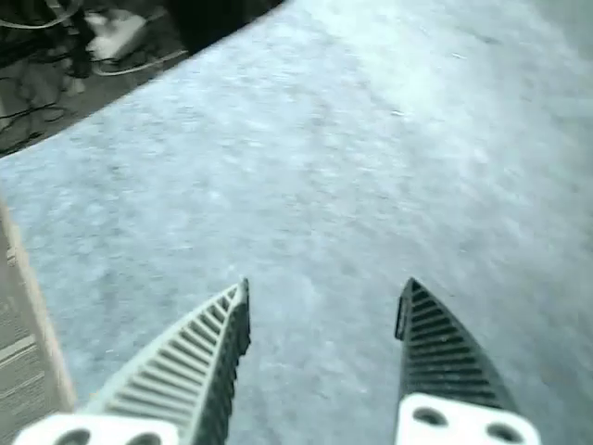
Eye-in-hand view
How far back from the lens is the spot at pixel (x=201, y=61), in millimeters? Number only. Answer: 275
the depth at the spot at pixel (x=209, y=197), in millimeters? Number only. Answer: 256
Which is farther out, the spot at pixel (x=241, y=413) or the spot at pixel (x=141, y=48)? Answer: spot at pixel (x=141, y=48)
From where this photo was taken, how far away is the spot at pixel (x=463, y=85), in millimeters? Number only. Answer: 253
Range to the spot at pixel (x=279, y=248), in millimeters? Number only. Answer: 246
How far is the spot at pixel (x=268, y=192) from me, looking through this camera, in millimeters? Number only. Answer: 253
